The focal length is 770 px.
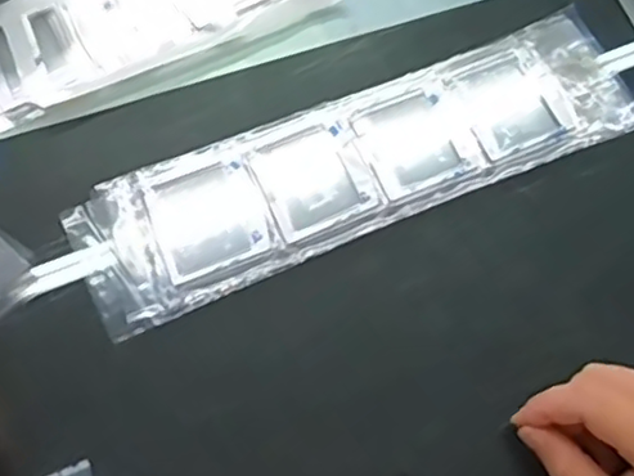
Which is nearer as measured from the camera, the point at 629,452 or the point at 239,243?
the point at 629,452

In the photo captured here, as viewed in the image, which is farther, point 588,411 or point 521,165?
point 521,165

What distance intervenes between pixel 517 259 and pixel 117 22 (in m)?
0.294

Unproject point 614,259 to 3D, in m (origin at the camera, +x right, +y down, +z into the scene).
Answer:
(0.176, 0.012, 0.454)

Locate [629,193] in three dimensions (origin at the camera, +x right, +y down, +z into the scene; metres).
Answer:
(0.187, -0.027, 0.457)

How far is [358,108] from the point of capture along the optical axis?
470 millimetres

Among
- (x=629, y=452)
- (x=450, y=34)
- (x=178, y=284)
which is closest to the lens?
(x=629, y=452)

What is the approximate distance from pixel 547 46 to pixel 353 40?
125 mm

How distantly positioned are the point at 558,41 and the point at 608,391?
23.6 centimetres

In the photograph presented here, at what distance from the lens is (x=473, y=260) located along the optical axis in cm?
45.3

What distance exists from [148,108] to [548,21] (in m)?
0.266

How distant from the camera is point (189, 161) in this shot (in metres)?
0.462

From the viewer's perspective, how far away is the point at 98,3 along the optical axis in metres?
0.505

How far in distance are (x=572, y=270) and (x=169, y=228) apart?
0.236m

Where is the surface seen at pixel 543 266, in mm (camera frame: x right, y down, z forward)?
(133, 16, 452)

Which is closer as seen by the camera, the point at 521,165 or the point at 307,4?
the point at 521,165

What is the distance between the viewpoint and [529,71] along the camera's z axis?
47.5 centimetres

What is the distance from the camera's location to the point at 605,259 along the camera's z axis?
17.88 inches

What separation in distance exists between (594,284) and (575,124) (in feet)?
0.317

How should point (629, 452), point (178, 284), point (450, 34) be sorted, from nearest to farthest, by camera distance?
1. point (629, 452)
2. point (178, 284)
3. point (450, 34)

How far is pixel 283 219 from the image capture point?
17.65 inches

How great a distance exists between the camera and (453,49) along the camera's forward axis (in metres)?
0.491

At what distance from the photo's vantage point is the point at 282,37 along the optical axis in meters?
0.499
